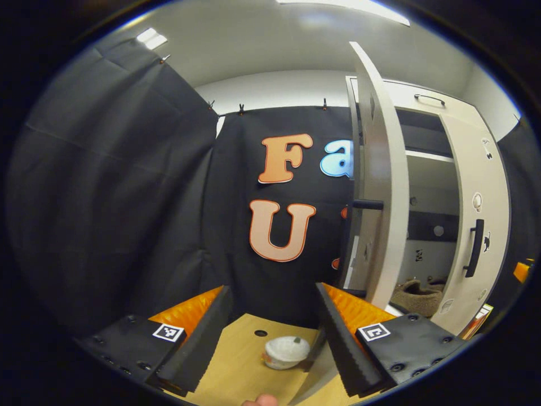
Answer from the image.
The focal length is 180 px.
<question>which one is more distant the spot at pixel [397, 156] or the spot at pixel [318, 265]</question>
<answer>The spot at pixel [318, 265]</answer>
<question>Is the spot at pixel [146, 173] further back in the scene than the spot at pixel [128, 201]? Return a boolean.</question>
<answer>True</answer>
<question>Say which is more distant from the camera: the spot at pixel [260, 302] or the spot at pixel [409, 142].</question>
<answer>The spot at pixel [260, 302]</answer>
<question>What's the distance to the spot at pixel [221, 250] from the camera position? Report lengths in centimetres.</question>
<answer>91.9 cm</answer>
